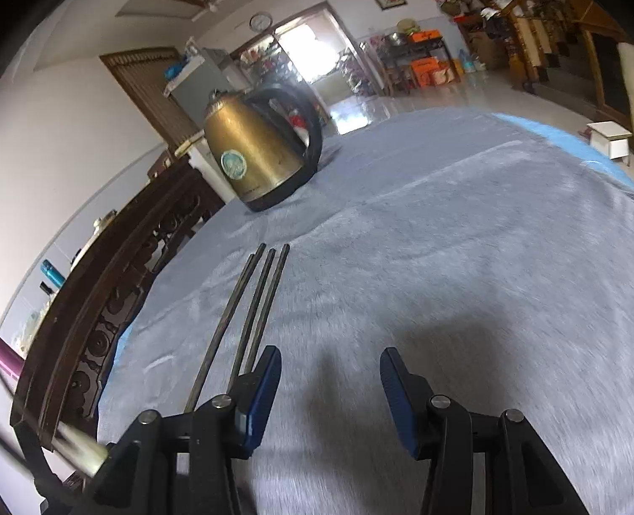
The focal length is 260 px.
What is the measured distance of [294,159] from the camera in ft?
1.300

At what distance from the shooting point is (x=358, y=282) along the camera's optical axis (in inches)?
7.89

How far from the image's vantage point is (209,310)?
0.984 ft

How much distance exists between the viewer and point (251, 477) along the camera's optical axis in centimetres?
12.3

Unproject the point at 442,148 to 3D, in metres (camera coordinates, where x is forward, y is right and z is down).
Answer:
(0.280, 0.155, -0.141)

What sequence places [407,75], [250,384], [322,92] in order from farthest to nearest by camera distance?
[322,92] > [407,75] > [250,384]

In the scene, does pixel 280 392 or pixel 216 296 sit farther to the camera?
pixel 216 296

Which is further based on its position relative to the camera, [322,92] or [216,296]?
[322,92]

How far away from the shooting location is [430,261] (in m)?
0.176

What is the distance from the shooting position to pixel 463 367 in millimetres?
114

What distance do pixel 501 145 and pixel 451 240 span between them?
17.1 centimetres

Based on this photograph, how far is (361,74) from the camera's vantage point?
11.786 feet

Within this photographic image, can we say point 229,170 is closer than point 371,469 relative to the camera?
No

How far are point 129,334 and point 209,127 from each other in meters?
0.436

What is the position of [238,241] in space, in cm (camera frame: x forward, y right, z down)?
(39.8, -12.4, -2.6)

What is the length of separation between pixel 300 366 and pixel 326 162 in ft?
1.190

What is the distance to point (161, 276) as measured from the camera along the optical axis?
0.545m

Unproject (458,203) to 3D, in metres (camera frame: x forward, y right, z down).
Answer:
(0.200, 0.123, -0.050)

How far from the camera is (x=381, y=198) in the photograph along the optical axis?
26.5cm

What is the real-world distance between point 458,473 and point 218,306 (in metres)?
0.298

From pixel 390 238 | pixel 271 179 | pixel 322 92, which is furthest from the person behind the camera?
pixel 322 92

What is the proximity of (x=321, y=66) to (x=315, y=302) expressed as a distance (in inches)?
187.51

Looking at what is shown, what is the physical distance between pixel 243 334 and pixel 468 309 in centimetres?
19.3
